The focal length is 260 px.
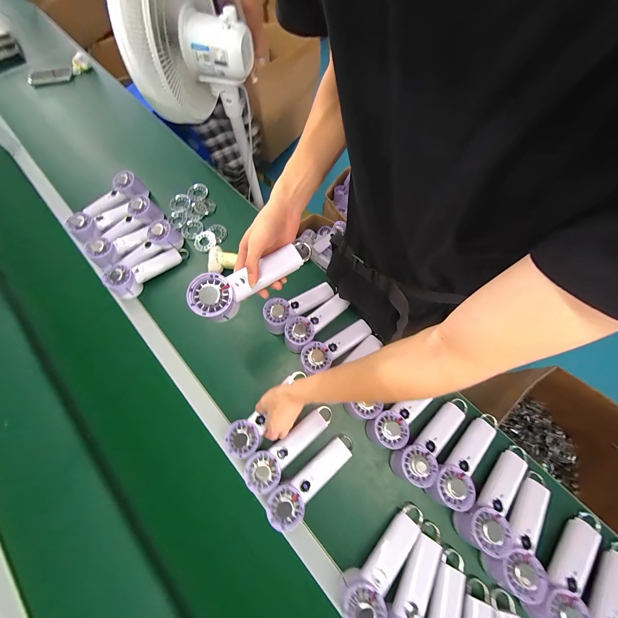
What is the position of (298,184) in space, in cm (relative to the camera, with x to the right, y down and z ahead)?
(-1.6, -18.7, 39.2)

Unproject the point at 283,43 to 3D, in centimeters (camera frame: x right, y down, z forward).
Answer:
(-15.5, -162.0, 160.0)

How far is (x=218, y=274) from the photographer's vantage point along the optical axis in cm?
38.1

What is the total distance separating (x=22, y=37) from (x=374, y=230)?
7.937 ft

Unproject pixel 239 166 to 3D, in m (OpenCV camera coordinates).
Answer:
(-0.381, -0.775, 1.427)

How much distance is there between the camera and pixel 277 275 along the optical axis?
1.344ft

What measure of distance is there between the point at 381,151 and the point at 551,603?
26.99 inches

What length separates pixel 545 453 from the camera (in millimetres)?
1080

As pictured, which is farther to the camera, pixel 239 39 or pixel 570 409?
pixel 570 409

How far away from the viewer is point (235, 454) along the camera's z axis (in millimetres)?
488

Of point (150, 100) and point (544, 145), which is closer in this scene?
point (544, 145)

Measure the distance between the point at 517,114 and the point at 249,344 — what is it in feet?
2.084

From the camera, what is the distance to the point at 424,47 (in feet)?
0.546

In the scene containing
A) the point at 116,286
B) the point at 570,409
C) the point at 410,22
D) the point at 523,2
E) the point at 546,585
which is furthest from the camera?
the point at 570,409

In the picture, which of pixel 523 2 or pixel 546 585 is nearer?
pixel 523 2

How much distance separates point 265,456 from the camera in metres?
0.483

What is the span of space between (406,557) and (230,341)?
1.845 ft

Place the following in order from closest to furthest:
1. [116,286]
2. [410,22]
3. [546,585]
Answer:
[410,22] → [546,585] → [116,286]

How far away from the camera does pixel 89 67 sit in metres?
1.134

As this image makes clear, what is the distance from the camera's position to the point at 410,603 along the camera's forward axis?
422 millimetres

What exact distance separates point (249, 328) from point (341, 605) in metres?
0.557

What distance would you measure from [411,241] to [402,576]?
0.549 metres

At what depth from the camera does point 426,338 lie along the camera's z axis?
295 millimetres
